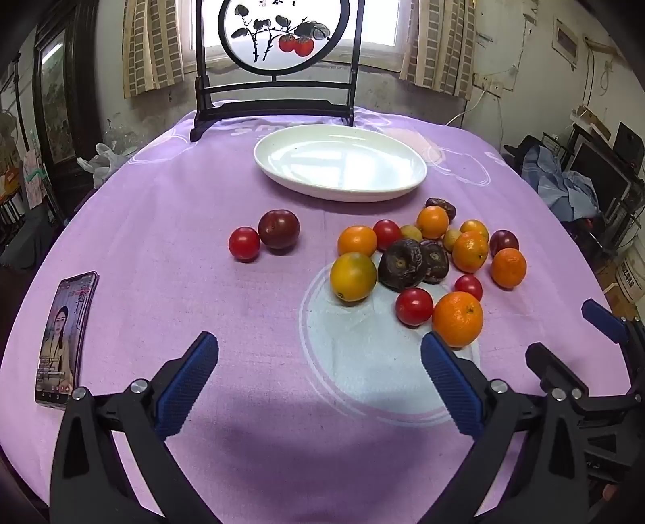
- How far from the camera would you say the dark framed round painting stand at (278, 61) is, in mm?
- approximately 388 mm
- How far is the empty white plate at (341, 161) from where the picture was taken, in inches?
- approximately 14.5 in
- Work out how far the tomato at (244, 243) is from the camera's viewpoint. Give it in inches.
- approximately 8.6 in
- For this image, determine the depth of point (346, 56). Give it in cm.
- approximately 80.5 cm
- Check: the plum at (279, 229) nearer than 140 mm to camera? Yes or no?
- no
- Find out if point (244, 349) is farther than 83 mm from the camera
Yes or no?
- yes
